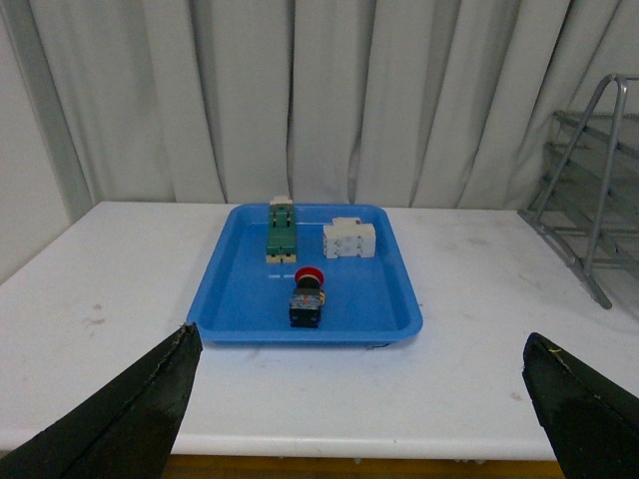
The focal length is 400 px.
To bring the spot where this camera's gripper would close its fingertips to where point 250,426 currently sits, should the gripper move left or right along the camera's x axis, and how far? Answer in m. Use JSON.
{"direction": "left", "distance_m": 0.072}

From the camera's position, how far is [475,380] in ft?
1.355

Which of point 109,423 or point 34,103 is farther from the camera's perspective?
point 34,103

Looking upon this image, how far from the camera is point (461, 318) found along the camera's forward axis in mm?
497

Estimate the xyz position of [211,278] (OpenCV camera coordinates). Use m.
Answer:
(-0.134, 0.042, 0.496)

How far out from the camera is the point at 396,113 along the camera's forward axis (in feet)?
2.047

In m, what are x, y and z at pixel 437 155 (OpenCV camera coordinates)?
(0.201, -0.153, 0.674)

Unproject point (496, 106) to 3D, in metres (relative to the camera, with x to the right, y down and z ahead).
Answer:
(0.278, -0.218, 0.619)

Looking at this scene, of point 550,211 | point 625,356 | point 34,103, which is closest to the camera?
point 625,356

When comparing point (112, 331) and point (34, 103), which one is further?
point (34, 103)

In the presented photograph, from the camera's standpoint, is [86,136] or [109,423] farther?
[86,136]

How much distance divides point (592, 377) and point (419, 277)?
0.497m

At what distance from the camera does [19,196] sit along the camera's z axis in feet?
1.941

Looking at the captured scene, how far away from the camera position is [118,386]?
0.075 m

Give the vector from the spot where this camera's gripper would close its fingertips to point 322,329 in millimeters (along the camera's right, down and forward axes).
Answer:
(-4, 79, 374)

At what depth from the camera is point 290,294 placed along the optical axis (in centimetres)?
53.2

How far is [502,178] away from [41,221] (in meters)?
0.771

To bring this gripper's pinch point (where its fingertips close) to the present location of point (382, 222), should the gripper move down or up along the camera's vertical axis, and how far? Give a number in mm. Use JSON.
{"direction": "up", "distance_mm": 59}

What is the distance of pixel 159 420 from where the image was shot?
8.1 cm

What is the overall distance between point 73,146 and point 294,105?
0.379 meters

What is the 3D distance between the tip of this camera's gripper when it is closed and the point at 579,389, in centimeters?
4.9

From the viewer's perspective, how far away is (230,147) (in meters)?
0.648

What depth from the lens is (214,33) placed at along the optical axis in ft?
1.812

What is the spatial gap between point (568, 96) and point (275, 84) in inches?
17.82

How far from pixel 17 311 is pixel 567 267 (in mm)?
761

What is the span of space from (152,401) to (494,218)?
0.755 metres

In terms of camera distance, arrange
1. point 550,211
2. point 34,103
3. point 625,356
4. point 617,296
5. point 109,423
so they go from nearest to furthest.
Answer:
point 109,423 → point 625,356 → point 617,296 → point 34,103 → point 550,211
